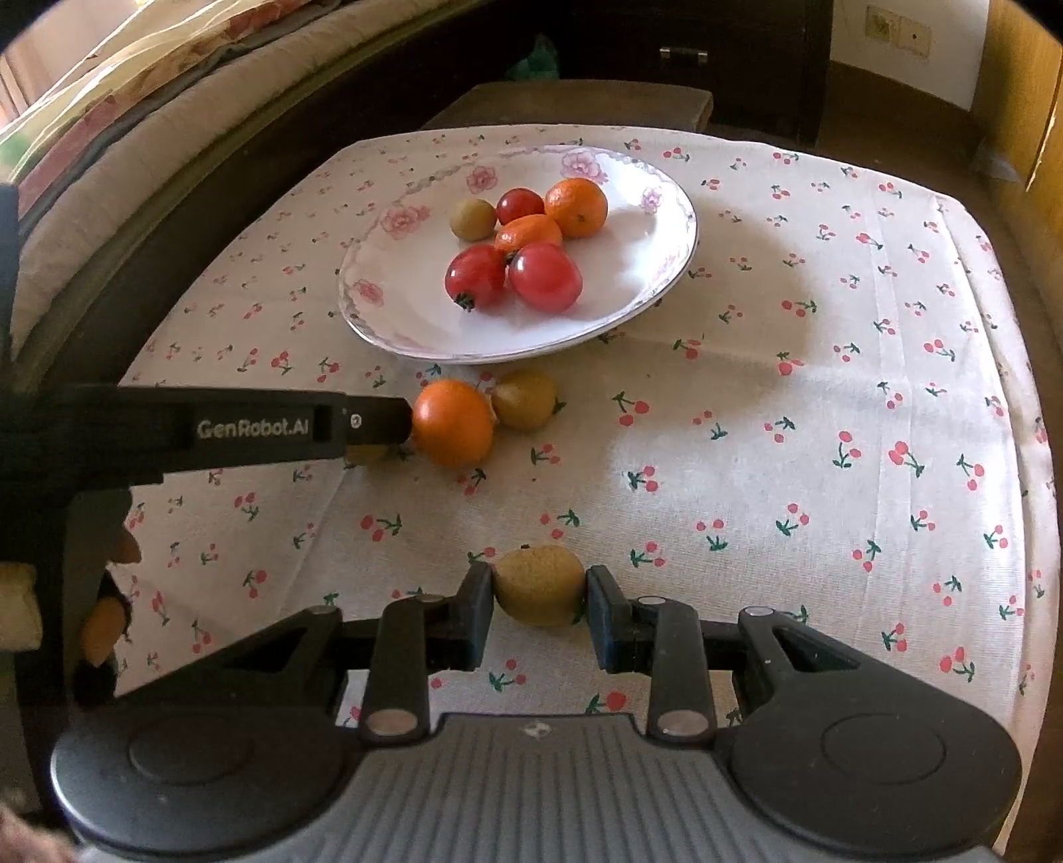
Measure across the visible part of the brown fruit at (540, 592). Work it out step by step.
Actual span ≈ 2.4 cm
Opposite edges: (535, 545), (545, 628)
Span in pixels = sqrt((545 - 535)^2 + (628 - 545)^2) = 84 px
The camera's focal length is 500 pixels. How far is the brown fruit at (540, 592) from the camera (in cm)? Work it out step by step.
Depth = focal length * actual span / span in pixels = 500 * 2.4 / 84 = 14.3 cm
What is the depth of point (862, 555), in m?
0.16
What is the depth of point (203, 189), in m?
0.32
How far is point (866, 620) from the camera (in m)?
0.14
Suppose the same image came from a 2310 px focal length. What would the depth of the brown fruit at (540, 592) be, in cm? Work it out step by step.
Depth = focal length * actual span / span in pixels = 2310 * 2.4 / 84 = 66.0 cm
